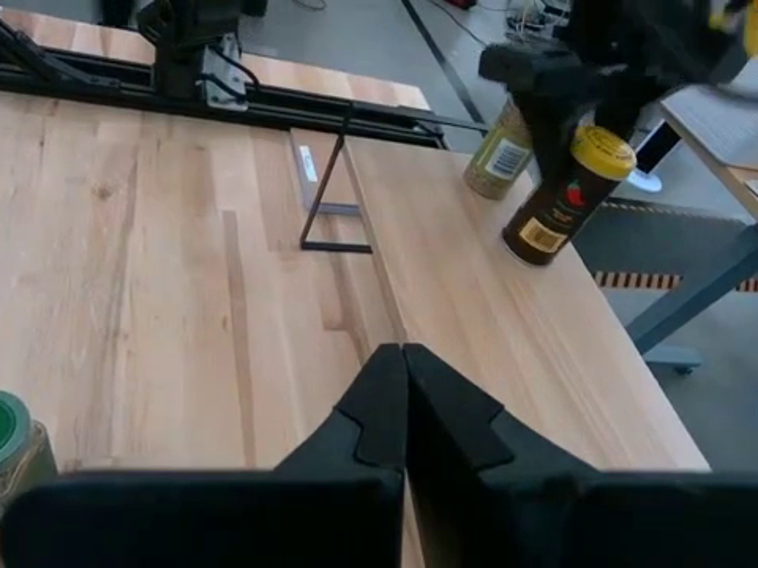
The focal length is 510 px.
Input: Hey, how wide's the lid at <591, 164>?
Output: 47 mm.
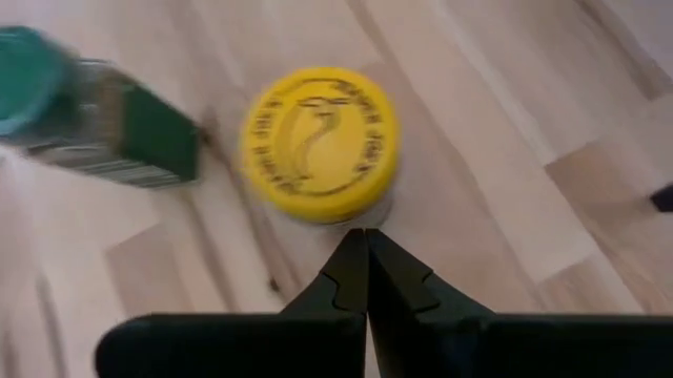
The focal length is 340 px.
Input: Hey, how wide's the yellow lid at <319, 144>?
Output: 48 mm.
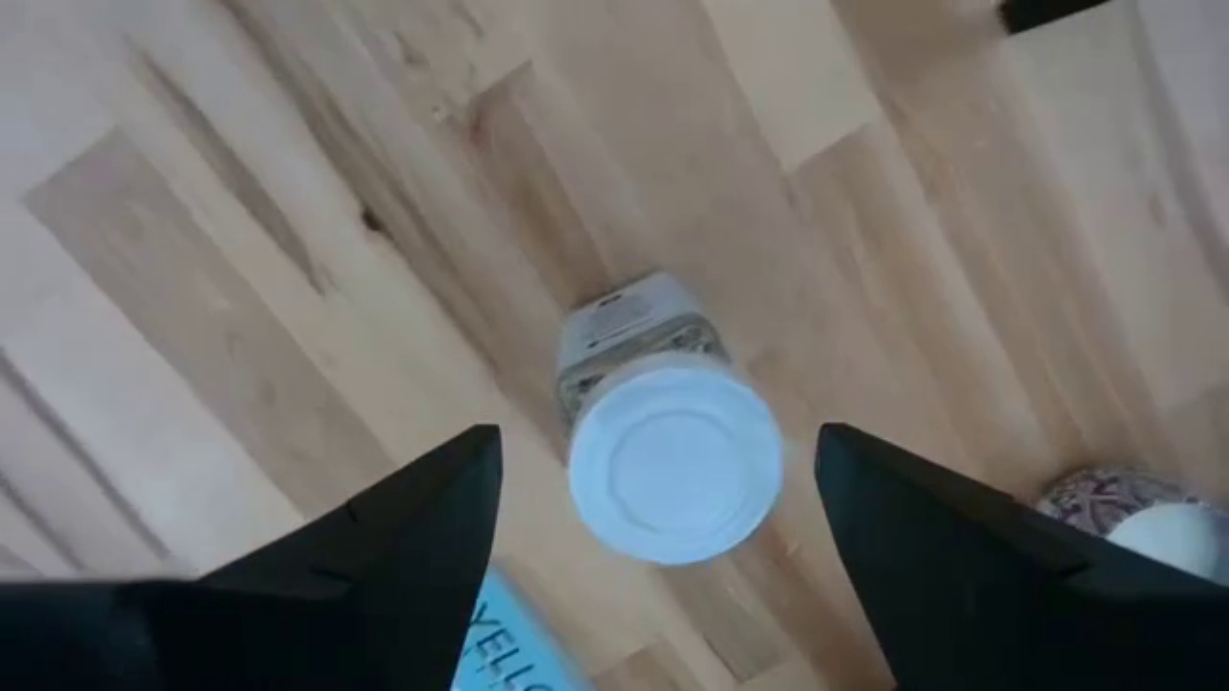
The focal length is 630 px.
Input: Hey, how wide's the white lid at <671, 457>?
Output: 44 mm.
